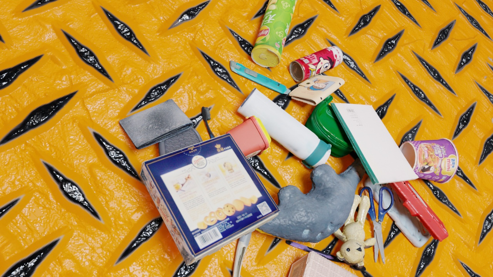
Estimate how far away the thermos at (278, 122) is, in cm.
78.0
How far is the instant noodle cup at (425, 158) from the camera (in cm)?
85.1
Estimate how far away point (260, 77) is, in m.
0.83
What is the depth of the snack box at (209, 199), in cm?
61.5
